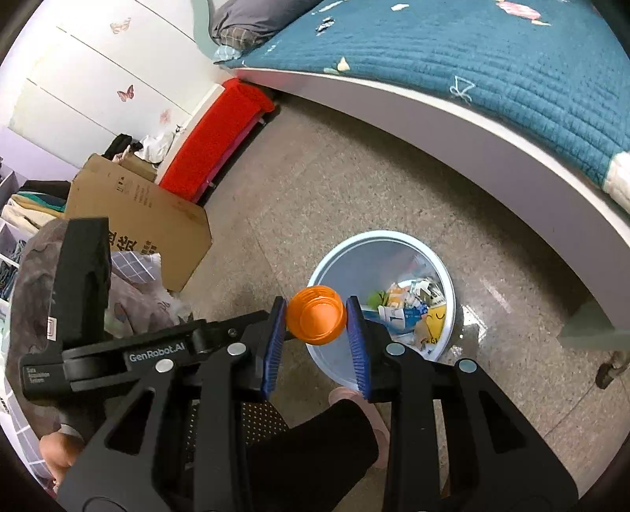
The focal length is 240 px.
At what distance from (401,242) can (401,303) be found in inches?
8.81

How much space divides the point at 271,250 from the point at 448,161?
722 millimetres

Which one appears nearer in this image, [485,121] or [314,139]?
[485,121]

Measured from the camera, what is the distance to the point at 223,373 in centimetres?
6.5

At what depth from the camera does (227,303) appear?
975 millimetres

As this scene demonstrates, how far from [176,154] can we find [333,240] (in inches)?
42.04

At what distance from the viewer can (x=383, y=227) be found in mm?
670

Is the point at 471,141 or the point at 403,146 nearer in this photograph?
the point at 471,141

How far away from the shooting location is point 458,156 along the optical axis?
10.70 inches

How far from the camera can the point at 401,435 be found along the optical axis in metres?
0.042

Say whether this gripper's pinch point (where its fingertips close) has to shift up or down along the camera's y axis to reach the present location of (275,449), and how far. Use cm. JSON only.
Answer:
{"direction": "down", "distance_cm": 25.4}

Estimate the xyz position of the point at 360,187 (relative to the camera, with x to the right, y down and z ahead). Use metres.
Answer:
(0.142, -0.179, 0.764)

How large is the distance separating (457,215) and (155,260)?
789 mm

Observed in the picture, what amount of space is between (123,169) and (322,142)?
1067 millimetres

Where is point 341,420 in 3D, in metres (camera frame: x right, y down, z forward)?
(0.048, 0.347, 0.382)

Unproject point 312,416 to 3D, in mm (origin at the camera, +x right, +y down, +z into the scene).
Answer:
(-12, 510, 581)

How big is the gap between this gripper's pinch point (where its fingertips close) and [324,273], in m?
0.292

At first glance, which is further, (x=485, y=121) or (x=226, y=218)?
(x=226, y=218)

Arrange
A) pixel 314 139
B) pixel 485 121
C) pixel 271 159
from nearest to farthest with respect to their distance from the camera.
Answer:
1. pixel 485 121
2. pixel 314 139
3. pixel 271 159

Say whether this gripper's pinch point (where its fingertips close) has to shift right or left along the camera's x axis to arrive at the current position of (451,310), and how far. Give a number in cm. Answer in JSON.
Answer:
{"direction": "right", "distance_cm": 17.0}

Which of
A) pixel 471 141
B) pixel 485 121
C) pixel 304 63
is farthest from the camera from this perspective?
pixel 304 63

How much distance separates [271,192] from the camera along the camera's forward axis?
1.042 m

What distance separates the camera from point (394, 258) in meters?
0.448

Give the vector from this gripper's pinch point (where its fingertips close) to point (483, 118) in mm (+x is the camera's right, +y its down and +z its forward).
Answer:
(166, -161, 48)

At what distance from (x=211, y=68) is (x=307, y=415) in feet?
6.135

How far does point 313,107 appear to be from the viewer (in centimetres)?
110.3

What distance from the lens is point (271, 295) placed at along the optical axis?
2.743 feet
